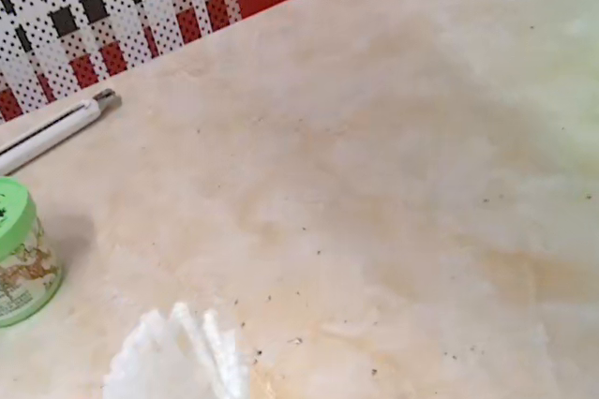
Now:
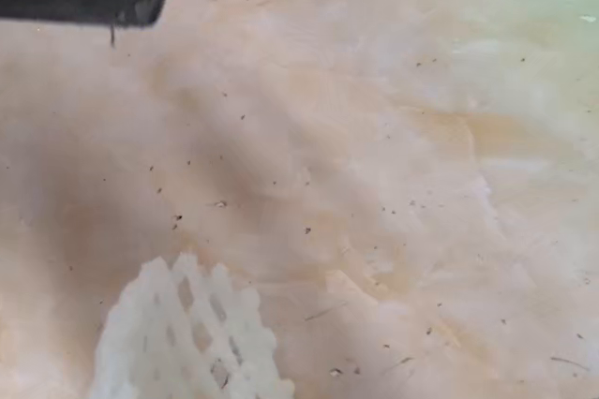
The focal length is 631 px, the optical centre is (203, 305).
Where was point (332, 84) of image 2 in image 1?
[402, 221]
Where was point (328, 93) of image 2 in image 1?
[398, 230]
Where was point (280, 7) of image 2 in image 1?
[357, 138]
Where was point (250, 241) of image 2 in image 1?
[322, 380]
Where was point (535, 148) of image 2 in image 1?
[596, 295]
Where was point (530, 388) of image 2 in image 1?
out of view
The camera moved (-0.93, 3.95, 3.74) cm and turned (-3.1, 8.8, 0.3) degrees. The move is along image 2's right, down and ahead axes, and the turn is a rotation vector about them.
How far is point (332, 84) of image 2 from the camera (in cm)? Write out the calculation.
In image 1: (402, 221)
Lens distortion: small, but non-square pixels can throw off triangulation
Estimated depth ≈ 30.4 cm
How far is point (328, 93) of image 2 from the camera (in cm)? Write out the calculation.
In image 1: (398, 230)
Lens distortion: small, but non-square pixels can throw off triangulation
Estimated depth ≈ 30.0 cm
